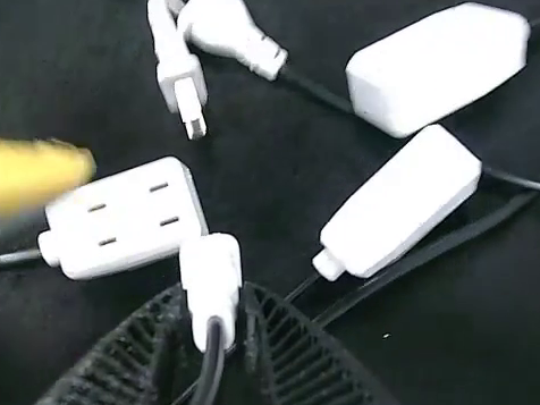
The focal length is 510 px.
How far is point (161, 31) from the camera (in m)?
0.182
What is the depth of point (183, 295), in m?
0.127
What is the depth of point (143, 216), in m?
0.168
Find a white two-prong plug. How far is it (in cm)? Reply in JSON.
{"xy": [212, 273], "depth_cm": 12.8}
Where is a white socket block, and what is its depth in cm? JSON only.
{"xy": [119, 221], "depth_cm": 16.8}
